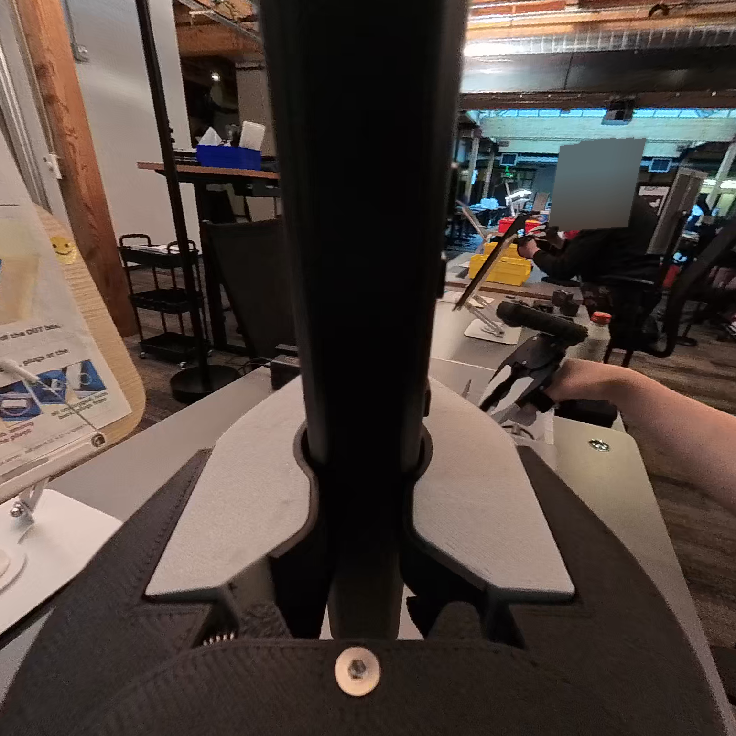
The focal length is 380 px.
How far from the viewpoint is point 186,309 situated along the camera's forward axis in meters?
2.336

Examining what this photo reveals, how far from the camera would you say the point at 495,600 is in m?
0.059

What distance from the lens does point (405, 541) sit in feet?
0.230

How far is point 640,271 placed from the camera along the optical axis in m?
1.881

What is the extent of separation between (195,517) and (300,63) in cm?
7.3

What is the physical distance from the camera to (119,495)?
0.475 metres

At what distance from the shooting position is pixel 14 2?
7.043ft

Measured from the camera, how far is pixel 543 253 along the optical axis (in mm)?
2161

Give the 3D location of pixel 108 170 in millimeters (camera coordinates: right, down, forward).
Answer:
(-2856, -2113, 4470)

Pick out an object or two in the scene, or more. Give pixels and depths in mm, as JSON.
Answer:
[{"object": "long black bar", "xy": [357, 193], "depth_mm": 51}, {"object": "instruction board", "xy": [10, 341], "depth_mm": 324}]

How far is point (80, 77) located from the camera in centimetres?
416.0

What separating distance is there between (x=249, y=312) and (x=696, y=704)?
1.052m

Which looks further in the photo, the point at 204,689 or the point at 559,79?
the point at 559,79

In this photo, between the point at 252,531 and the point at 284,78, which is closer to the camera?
the point at 284,78

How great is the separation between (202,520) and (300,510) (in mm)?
19

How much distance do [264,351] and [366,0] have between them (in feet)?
3.428

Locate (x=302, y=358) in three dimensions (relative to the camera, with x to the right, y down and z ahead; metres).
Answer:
(-0.012, -0.001, 0.068)
